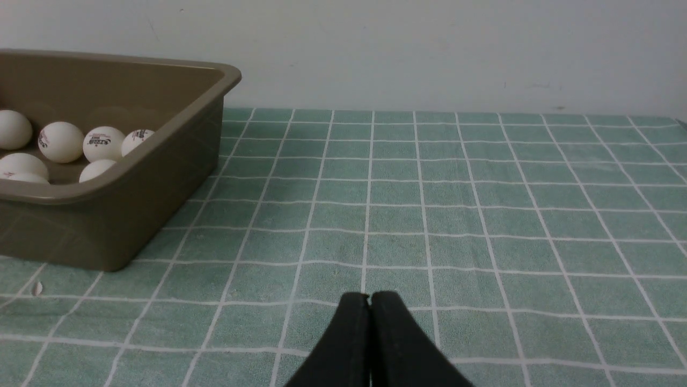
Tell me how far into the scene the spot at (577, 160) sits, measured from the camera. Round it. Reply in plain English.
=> Roughly 0.49 m.
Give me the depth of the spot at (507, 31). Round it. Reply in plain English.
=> 0.54 m, roughly.
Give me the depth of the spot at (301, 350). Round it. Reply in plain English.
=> 0.30 m.
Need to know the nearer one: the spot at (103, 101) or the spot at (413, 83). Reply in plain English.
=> The spot at (103, 101) is nearer the lens.
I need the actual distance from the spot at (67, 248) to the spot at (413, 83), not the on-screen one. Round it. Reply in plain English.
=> It's about 0.40 m.
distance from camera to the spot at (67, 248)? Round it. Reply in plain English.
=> Close to 0.32 m.
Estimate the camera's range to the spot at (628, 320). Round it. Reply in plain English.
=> Depth: 0.32 m.
